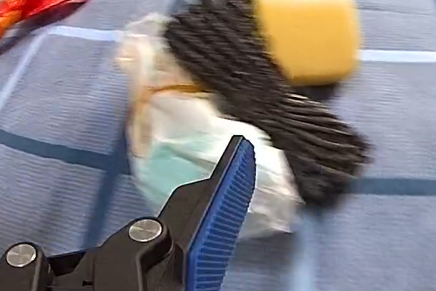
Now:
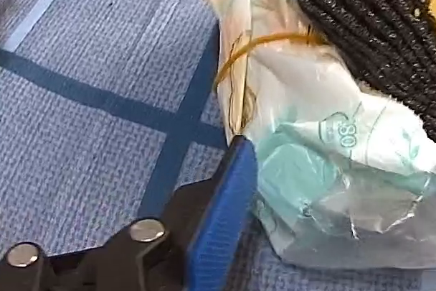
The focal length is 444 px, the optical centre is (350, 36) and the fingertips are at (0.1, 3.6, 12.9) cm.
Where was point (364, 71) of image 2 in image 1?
[229, 103]
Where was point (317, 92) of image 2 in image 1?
[187, 120]
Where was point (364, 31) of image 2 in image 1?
[223, 73]
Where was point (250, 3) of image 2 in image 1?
[151, 68]
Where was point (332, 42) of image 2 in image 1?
[209, 87]
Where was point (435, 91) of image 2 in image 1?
[280, 111]
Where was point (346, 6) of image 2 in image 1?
[208, 57]
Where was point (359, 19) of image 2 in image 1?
[219, 65]
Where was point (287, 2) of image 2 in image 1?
[176, 63]
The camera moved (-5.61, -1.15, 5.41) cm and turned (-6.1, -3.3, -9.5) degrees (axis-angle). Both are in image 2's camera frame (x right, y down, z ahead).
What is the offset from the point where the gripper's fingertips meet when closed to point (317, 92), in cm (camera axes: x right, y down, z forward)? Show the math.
Same point in image 1: (187, 120)
Lens distortion: too large to triangulate
Depth by eye ≈ 13.6 cm
Right of the camera = (x - centre x) × depth / focal length = (317 - 350) × 13.6 / 444 = -1.0 cm
Down from the camera = (y - centre y) × depth / focal length = (92 - 36) × 13.6 / 444 = 1.7 cm
Offset = (right, down, depth) - fingertips = (-1.0, 1.7, 13.6) - (0.1, 3.6, 12.9) = (-1.1, -1.9, 0.7) cm
Would the fingertips close on that exact spot? maybe
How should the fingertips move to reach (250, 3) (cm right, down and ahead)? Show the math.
Same point in image 1: (151, 68)
Lens distortion: too large to triangulate
Depth by eye ≈ 16.7 cm
Right of the camera = (x - centre x) × depth / focal length = (250 - 350) × 16.7 / 444 = -3.8 cm
Down from the camera = (y - centre y) × depth / focal length = (3 - 36) × 16.7 / 444 = -1.2 cm
Offset = (right, down, depth) - fingertips = (-3.8, -1.2, 16.7) - (0.1, 3.6, 12.9) = (-3.9, -4.8, 3.8) cm
Would the fingertips close on that exact spot? no
